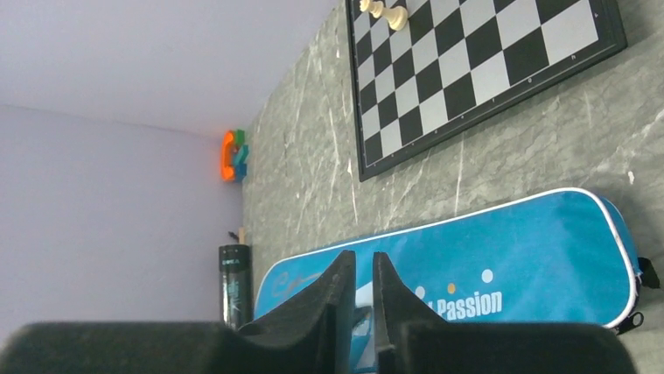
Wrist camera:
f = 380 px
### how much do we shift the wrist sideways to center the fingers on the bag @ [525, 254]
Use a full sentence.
The left/right displacement of the bag @ [525, 254] relative to the tool tip is 0.115 m to the right.

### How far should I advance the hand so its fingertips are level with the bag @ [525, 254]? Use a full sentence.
In the pointing direction, the distance still to close between the jaws and the bag @ [525, 254] is 0.074 m.

